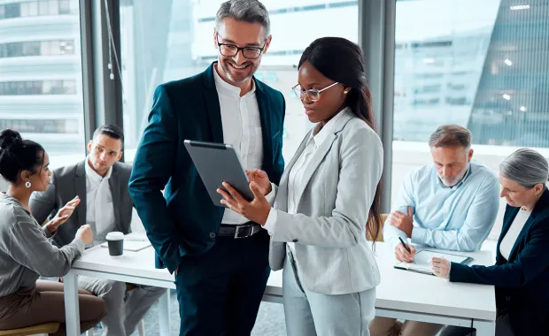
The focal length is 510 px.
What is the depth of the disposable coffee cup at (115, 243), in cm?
243.4
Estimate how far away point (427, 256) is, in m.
2.322
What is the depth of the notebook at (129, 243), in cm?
266.4
